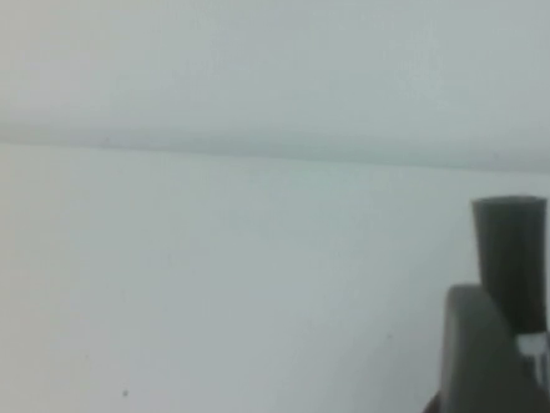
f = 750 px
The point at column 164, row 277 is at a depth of 46.4 cm.
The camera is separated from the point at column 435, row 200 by 45.8 cm.
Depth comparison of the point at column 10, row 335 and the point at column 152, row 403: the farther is the point at column 10, row 335.
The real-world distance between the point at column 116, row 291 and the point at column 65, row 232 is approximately 10.7 cm.
